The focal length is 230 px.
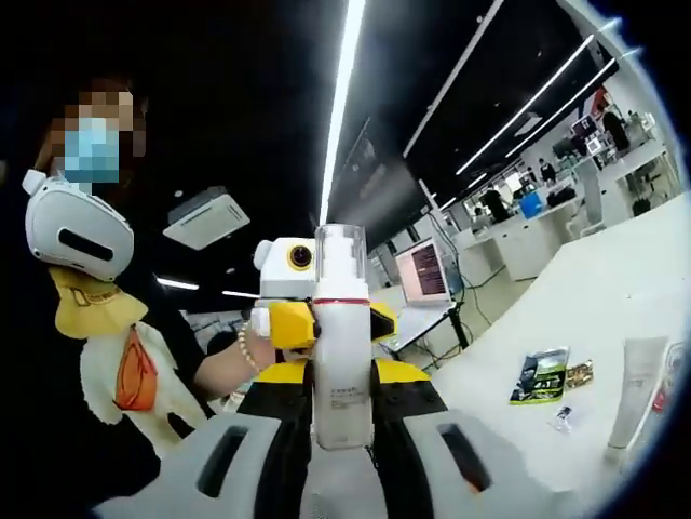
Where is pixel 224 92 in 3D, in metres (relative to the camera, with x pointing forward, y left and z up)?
(1.345, 0.999, 1.416)

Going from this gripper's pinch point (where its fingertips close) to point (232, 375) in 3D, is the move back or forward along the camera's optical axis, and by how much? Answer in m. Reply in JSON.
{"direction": "forward", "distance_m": 0.181}

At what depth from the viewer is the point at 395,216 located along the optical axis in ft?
2.315

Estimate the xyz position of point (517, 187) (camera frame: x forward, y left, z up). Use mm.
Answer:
(4116, -4241, 1756)

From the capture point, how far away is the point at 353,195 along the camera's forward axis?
2.935 ft

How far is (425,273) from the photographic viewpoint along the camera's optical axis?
2.609 ft

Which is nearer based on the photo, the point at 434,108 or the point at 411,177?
the point at 411,177

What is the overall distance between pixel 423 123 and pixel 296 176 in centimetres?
205.6

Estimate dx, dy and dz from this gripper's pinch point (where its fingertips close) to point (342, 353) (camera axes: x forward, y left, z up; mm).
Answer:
(-30, 11, 13)

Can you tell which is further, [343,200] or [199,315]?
[199,315]

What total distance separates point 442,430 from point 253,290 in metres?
5.720

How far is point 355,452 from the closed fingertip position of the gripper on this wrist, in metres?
0.324

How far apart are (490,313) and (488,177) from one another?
416.3 centimetres

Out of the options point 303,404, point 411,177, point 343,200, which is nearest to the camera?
point 303,404

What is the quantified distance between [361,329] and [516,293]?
9.795ft

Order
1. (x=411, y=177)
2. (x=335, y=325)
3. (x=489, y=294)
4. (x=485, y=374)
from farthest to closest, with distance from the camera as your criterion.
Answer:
(x=489, y=294), (x=411, y=177), (x=485, y=374), (x=335, y=325)

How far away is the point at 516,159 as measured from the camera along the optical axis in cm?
405.8

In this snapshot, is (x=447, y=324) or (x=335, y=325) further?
(x=447, y=324)

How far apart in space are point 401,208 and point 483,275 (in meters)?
3.491

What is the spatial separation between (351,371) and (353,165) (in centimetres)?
81.8

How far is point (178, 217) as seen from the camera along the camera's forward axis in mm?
2177

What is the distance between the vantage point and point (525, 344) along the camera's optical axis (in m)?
0.414

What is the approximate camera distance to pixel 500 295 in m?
2.460

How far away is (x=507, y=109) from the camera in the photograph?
277.7 centimetres

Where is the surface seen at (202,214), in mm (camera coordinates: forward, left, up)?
(2326, 1671, 545)

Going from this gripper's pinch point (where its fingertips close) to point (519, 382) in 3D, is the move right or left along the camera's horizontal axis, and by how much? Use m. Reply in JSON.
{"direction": "right", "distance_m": 0.354}

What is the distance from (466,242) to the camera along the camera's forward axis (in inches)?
134.65
